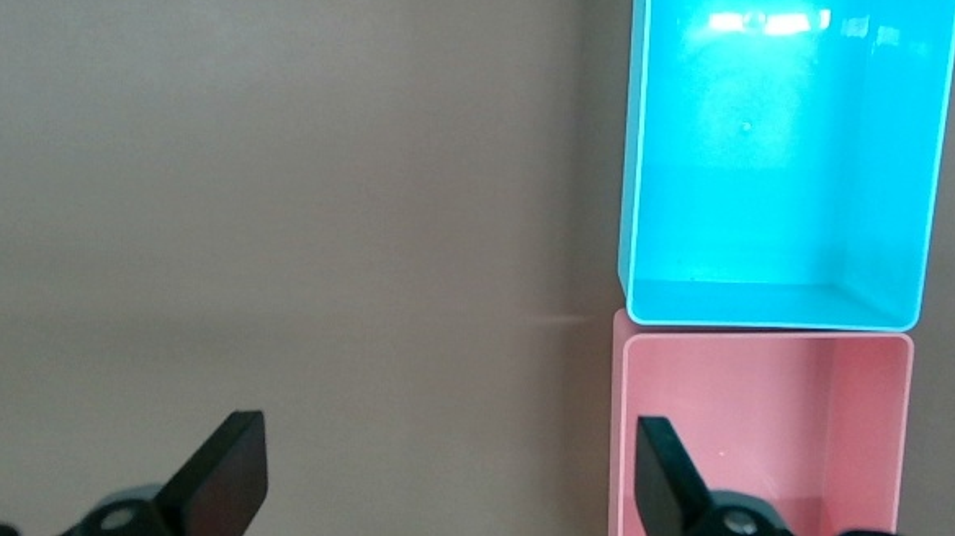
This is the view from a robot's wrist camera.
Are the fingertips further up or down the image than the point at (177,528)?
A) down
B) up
B) up
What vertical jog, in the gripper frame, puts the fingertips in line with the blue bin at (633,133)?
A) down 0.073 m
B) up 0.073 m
B) up 0.073 m
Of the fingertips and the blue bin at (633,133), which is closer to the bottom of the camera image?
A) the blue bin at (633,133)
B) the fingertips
B) the fingertips
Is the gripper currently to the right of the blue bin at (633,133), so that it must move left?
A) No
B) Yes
A) No
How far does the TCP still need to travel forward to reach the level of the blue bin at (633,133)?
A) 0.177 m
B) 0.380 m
B) 0.380 m
